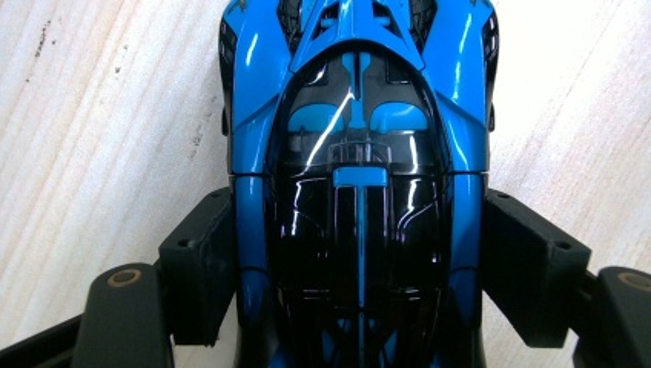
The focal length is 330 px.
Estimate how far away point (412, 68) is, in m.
0.070
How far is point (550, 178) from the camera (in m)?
0.103
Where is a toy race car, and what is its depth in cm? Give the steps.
Pixel: (358, 77)
Opposite edges: (232, 183), (485, 183)
Span in pixels = 485 − 232 = 253 px
Physical span ≈ 5.6 cm
Distance = focal length × physical span ÷ span in pixels = 330 × 5.6 ÷ 253 = 7.3 cm
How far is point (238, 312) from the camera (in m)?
0.079
